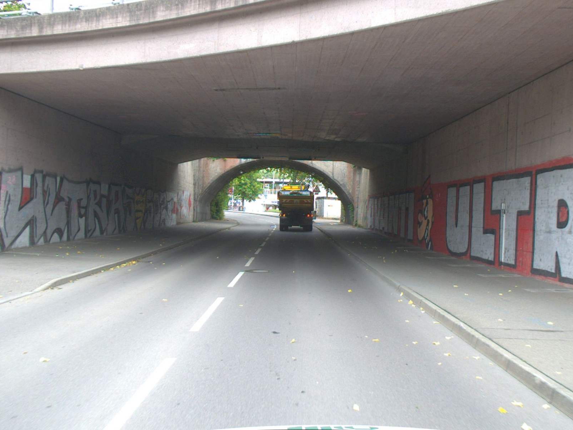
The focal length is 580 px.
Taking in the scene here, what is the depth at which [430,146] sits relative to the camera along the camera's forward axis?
24210mm

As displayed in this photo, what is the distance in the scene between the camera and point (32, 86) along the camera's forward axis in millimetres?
16087

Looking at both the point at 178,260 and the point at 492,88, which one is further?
the point at 178,260

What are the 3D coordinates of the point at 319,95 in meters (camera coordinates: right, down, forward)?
(0.95, -3.20, 16.19)

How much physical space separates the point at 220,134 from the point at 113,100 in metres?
8.88

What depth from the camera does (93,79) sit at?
48.2ft

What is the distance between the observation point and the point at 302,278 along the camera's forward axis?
45.7 feet

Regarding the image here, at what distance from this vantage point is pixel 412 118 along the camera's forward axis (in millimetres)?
20119

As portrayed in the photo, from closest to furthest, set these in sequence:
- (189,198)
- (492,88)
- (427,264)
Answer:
(492,88) < (427,264) < (189,198)

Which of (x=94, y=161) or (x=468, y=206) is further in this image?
(x=94, y=161)

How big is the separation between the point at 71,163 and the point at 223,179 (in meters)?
32.5

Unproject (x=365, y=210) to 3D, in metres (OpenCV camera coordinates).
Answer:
(6.32, -0.37, 46.03)

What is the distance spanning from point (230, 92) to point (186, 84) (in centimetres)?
147

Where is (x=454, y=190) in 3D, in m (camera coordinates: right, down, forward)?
(5.98, -0.82, 20.43)

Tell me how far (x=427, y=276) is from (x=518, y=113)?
4924mm

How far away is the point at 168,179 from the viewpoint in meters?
38.6

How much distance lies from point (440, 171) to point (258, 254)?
7771 mm

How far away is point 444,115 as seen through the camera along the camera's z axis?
755 inches

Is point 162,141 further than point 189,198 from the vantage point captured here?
No

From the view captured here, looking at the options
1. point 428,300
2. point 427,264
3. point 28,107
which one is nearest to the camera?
point 428,300

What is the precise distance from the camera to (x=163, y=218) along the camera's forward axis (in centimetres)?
3778

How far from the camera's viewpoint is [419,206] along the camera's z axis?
84.7 feet

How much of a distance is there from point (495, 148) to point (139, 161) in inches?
801
